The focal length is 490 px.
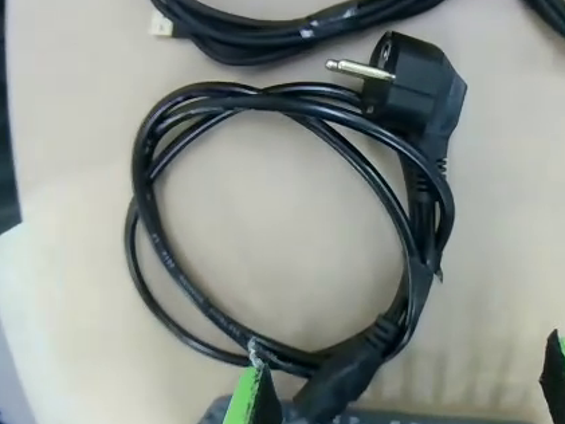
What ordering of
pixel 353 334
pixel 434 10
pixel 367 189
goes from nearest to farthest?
1. pixel 434 10
2. pixel 367 189
3. pixel 353 334

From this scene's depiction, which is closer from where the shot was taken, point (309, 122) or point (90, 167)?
point (309, 122)

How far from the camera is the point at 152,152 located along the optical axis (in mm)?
226

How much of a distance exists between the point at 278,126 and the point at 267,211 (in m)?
0.040

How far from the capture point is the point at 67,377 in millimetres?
301

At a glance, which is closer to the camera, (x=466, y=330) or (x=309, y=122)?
(x=309, y=122)

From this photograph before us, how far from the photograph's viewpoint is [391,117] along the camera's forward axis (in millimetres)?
179

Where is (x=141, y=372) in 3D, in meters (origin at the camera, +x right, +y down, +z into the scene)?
(-0.088, 0.096, 0.280)

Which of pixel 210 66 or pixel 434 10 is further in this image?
pixel 210 66

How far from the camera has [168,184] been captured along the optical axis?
24.1 centimetres

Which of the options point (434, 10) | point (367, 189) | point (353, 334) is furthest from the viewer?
point (353, 334)

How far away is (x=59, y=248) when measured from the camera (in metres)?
0.272

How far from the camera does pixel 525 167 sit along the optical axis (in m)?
0.195

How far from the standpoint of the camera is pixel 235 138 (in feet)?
0.742

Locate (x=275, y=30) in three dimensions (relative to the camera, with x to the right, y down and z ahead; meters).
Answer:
(-0.004, -0.076, 0.196)

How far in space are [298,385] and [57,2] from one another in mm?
249

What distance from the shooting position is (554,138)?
0.617 ft

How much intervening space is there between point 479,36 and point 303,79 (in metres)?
0.079

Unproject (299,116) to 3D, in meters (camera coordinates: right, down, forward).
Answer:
(0.007, -0.040, 0.200)

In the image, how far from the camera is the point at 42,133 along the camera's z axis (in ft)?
0.835

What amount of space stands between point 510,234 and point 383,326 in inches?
2.84

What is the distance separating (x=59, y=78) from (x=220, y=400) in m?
0.202

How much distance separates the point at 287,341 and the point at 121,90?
15.5 centimetres
